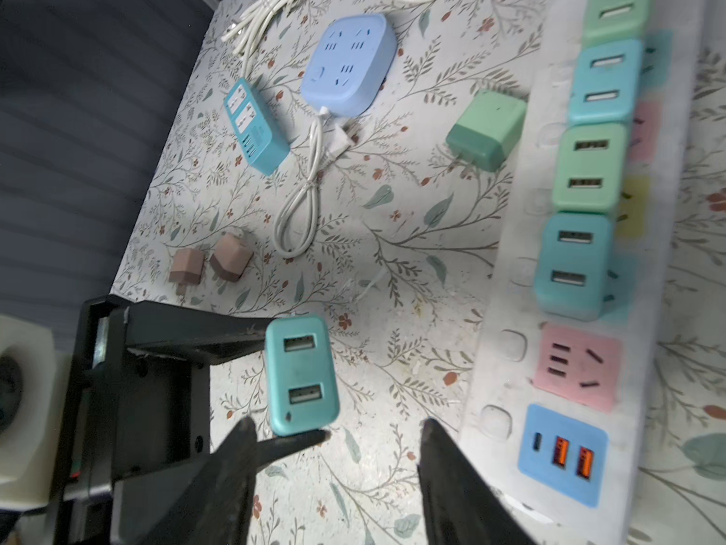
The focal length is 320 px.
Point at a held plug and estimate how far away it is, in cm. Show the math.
Location: (300, 374)
Edges: (266, 379), (334, 370)
Apparent size = √((334 - 266)² + (379 - 370)²) = 69 px
Real size ≈ 2.6 cm
Distance = focal length · real size / apparent size = 320 · 2.6 / 69 = 12.1 cm
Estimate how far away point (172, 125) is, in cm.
66.2
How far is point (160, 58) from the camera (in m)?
0.656
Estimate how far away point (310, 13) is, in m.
0.458
